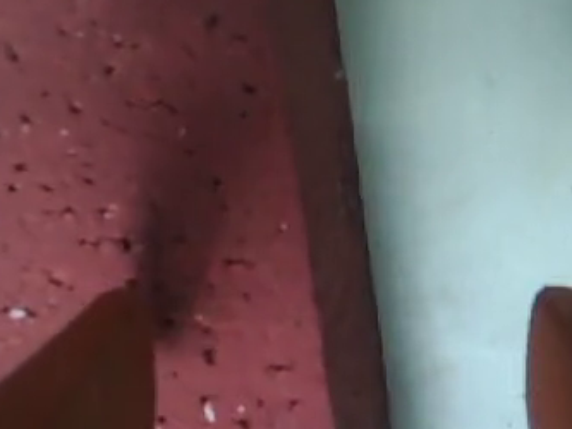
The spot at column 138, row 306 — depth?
11 centimetres
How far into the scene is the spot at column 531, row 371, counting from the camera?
12 centimetres
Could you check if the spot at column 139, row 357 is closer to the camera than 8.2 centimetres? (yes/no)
No
